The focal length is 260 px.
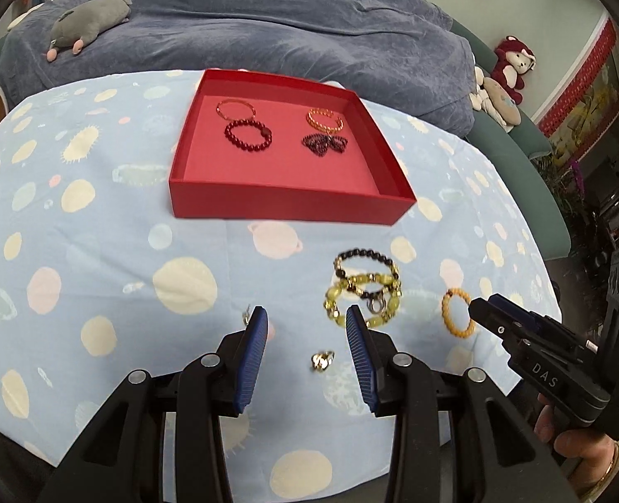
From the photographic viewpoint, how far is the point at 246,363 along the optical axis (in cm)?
8.2

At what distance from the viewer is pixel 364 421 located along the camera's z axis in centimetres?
17.7

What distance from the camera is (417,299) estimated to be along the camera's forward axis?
256 mm

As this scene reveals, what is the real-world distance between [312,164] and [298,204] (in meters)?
0.10

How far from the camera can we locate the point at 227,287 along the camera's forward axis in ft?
0.65

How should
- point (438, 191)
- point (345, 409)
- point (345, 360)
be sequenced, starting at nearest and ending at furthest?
point (345, 409) → point (345, 360) → point (438, 191)

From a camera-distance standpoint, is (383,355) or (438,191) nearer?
(383,355)

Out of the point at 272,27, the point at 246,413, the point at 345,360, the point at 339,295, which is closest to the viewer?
the point at 246,413

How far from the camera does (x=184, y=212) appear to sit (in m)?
0.21

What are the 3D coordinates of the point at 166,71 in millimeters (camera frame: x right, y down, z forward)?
(-266, -333, 330)

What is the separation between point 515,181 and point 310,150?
105.2 centimetres

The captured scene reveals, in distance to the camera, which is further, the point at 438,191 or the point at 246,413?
the point at 438,191

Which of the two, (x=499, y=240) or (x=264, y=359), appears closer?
(x=264, y=359)

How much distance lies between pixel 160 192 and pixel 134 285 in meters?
0.10

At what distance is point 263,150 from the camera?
0.29 m

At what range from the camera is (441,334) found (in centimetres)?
24.3

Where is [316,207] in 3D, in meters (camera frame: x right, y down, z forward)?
(0.007, -0.041, 0.236)

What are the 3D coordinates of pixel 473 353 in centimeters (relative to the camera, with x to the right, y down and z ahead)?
(19.7, 12.4, 24.3)

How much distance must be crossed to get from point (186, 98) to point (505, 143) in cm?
150.5

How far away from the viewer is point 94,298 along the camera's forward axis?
0.498ft

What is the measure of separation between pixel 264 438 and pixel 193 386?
0.13 metres

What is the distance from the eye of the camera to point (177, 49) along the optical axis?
0.55 m

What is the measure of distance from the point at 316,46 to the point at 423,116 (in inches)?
21.66
